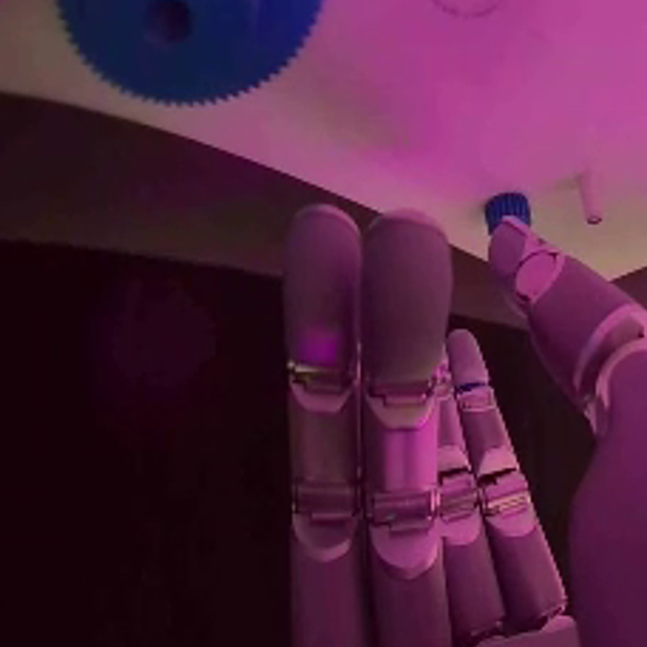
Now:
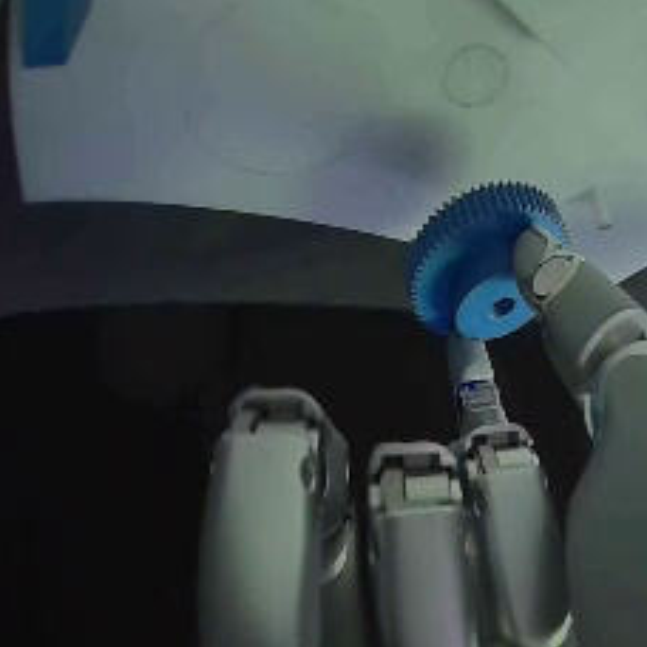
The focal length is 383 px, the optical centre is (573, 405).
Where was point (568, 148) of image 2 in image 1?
[568, 112]
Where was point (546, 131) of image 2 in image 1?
[546, 81]
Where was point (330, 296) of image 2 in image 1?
[250, 260]
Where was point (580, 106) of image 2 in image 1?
[595, 57]
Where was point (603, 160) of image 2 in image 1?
[602, 138]
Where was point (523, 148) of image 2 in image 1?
[514, 98]
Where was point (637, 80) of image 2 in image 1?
out of view
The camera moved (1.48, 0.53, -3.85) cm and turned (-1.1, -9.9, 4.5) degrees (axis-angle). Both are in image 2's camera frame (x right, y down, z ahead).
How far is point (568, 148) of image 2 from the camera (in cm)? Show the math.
In image 1: (568, 112)
Lens distortion: too large to triangulate
Estimated depth: about 16.2 cm
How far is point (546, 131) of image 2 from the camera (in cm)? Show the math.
In image 1: (546, 81)
Lens distortion: too large to triangulate
Estimated depth: about 14.7 cm
